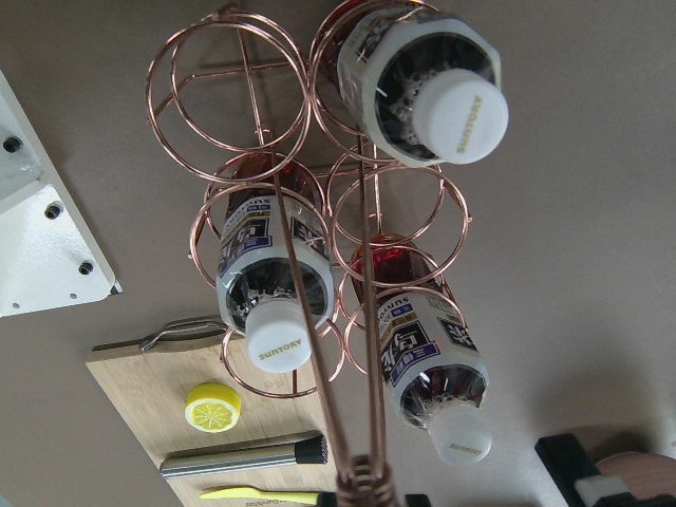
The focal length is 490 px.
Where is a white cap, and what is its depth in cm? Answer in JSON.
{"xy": [461, 113], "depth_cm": 17.8}
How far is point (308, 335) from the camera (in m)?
0.236
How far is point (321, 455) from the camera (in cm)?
57.1
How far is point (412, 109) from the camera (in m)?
0.193
